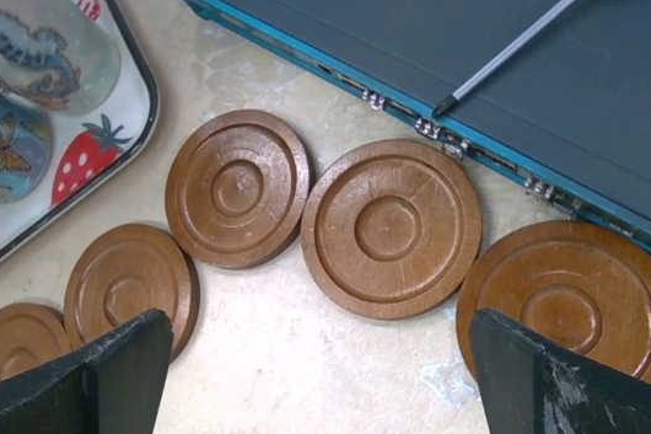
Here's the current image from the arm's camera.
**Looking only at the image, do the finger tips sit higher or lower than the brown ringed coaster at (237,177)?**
lower

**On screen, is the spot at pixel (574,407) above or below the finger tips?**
below

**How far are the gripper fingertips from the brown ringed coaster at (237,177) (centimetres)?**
23.2

